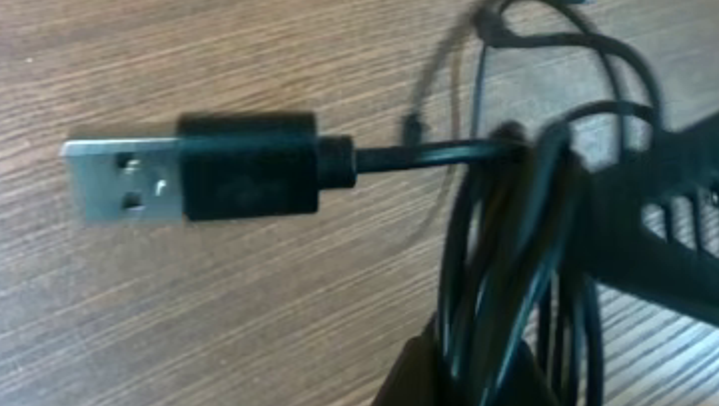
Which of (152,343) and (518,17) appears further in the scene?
(518,17)

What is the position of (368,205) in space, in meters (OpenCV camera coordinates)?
(0.005, 0.000, 0.299)

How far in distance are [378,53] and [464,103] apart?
4.9 cm

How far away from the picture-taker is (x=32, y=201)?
26.8 cm

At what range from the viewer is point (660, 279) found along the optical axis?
0.346ft

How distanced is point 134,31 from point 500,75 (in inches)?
6.69

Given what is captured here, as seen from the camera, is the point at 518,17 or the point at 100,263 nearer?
the point at 100,263

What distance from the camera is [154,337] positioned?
0.274m

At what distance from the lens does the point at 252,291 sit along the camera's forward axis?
0.934ft

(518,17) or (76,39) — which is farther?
(518,17)

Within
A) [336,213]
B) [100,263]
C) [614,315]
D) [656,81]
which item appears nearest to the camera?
[100,263]

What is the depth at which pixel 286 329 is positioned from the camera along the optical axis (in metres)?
0.287

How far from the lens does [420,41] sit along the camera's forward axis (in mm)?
315

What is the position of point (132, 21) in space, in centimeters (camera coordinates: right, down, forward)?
(-9.3, -7.6, 28.3)

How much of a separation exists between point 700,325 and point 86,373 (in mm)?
298

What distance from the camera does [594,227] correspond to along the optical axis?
10.9cm

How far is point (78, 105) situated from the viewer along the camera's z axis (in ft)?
0.902

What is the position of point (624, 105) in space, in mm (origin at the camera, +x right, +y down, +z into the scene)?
(148, -55, 344)

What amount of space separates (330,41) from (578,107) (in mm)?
137

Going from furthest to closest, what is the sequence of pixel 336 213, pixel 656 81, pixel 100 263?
pixel 656 81, pixel 336 213, pixel 100 263

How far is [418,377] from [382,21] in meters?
0.254

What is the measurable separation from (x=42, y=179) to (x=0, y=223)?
21 millimetres

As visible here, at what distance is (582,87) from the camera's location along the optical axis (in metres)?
0.337
